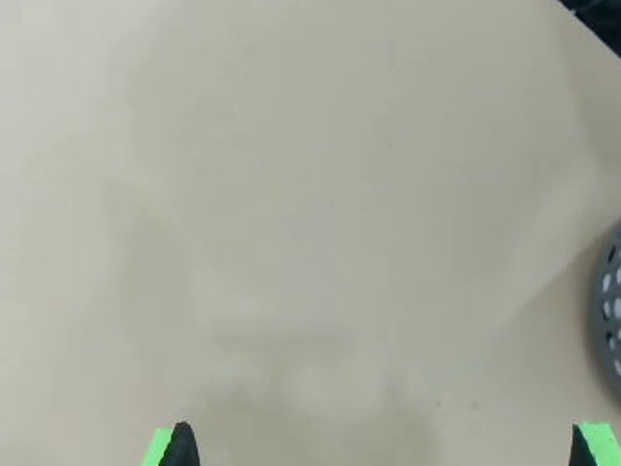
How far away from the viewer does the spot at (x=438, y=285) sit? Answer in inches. 17.8 inches
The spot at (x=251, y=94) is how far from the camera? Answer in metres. 0.470 metres
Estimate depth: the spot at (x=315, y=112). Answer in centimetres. 47.0 centimetres
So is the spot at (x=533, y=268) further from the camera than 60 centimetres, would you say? no
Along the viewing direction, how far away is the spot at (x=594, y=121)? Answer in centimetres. 48.9 centimetres
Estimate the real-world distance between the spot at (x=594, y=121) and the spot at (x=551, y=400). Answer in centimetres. 22.7 centimetres
